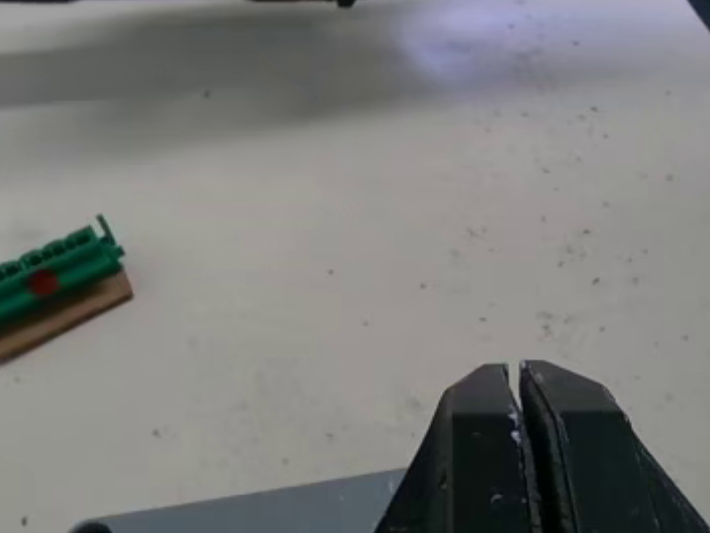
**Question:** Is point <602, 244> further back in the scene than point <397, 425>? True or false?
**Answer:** True.

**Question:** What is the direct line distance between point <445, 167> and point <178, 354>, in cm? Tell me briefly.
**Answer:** Roughly 11.1cm.

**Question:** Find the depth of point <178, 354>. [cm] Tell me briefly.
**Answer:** The depth is 23.6cm.

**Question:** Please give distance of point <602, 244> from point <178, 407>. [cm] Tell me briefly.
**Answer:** My estimate is 13.7cm.

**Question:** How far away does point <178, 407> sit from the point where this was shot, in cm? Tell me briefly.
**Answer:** 22.3cm, roughly.

